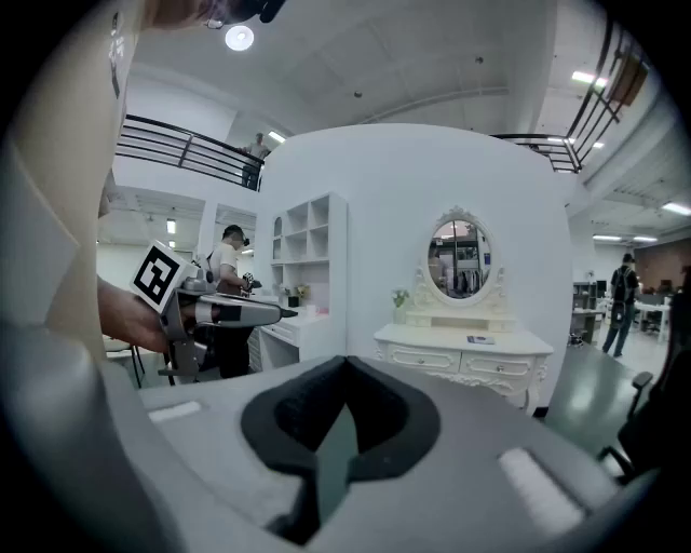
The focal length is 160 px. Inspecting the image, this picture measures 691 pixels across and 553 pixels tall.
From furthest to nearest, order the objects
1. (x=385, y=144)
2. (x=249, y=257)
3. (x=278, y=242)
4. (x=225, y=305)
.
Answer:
(x=249, y=257) > (x=278, y=242) > (x=385, y=144) > (x=225, y=305)

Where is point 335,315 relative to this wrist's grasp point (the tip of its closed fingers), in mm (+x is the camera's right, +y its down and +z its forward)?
(-84, 319, 1374)

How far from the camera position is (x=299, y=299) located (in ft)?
6.246

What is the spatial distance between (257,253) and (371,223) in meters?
2.116

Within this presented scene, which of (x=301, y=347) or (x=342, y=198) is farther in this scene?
(x=342, y=198)

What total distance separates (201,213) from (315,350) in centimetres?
302.1

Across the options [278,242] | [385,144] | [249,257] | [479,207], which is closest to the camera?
[479,207]

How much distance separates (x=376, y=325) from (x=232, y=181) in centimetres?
378.3

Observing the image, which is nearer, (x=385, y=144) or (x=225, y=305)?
(x=225, y=305)

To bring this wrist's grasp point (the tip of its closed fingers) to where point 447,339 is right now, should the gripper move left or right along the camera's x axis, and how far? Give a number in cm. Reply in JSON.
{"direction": "right", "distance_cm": 58.8}

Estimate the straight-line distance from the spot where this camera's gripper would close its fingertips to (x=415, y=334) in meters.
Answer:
0.995

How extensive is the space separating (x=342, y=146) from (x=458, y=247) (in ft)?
5.684

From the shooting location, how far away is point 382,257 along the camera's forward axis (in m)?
1.413

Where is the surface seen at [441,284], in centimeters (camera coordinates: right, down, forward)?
(73.2, 6.8, 113.9)

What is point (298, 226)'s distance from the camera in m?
1.882

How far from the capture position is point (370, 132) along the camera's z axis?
4.833ft

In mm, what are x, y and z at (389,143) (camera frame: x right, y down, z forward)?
(448, -1347, 1360)

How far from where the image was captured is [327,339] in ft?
4.588

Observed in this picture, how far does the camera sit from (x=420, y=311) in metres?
1.141

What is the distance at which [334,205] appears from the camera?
4.831ft

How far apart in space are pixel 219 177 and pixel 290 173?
67.29 inches

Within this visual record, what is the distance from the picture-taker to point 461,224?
41.50 inches

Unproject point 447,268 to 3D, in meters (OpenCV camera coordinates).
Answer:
(0.778, -0.056, 1.122)

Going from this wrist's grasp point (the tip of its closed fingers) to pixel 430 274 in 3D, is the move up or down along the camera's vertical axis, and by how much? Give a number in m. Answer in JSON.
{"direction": "up", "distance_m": 0.059}

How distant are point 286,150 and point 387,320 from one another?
3.088 meters

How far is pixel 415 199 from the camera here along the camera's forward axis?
124.1cm

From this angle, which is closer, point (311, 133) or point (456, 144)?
point (456, 144)
